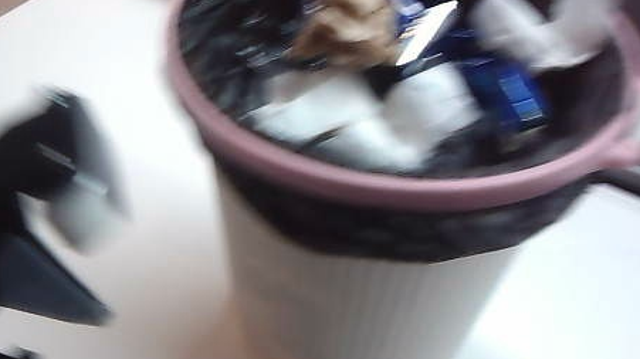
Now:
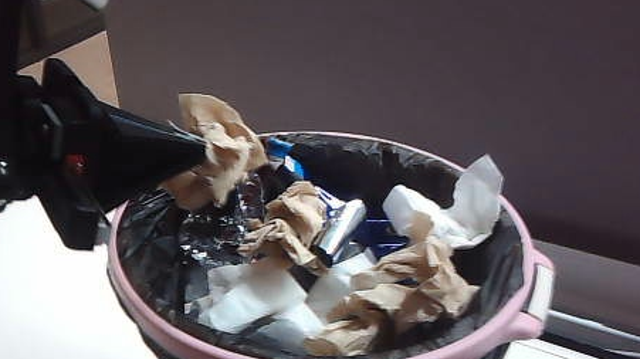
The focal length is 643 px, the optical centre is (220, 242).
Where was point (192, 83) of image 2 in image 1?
out of view
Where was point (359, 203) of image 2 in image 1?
[453, 5]
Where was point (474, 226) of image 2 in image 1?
[578, 44]
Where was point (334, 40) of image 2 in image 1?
out of view
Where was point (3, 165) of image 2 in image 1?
moved
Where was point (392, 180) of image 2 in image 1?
out of view
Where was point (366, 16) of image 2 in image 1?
out of view
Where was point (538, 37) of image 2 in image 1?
out of view
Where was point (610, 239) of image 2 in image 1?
out of view
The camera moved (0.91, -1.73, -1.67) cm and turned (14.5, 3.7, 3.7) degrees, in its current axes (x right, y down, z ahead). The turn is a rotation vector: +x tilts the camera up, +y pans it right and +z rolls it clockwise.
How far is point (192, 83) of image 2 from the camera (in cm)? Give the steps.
Match in image 1: out of view, so can't triangulate
Estimated depth ≈ 88.5 cm
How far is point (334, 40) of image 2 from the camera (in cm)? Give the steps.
Match in image 1: out of view, so can't triangulate
Estimated depth ≈ 74.1 cm
